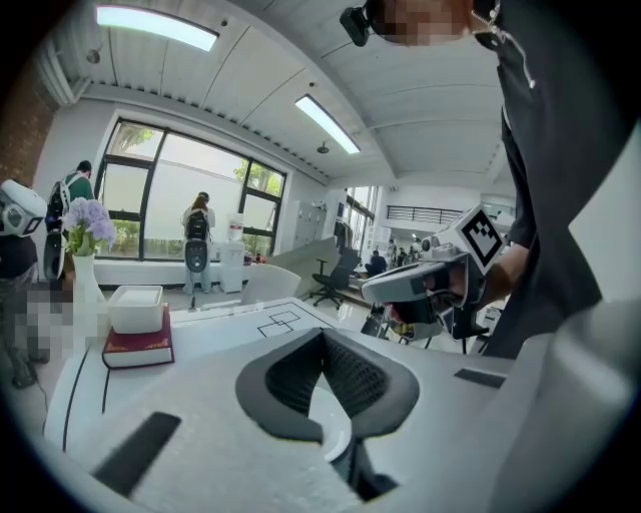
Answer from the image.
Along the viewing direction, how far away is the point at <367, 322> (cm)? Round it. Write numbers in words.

One hundred forty-five centimetres

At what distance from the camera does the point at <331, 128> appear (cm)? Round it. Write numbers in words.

One hundred fifty-eight centimetres

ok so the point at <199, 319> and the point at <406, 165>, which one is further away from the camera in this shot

The point at <406, 165>

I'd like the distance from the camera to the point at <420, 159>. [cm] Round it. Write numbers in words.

Two hundred twenty-three centimetres

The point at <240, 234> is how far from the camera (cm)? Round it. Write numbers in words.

Two hundred thirty-two centimetres

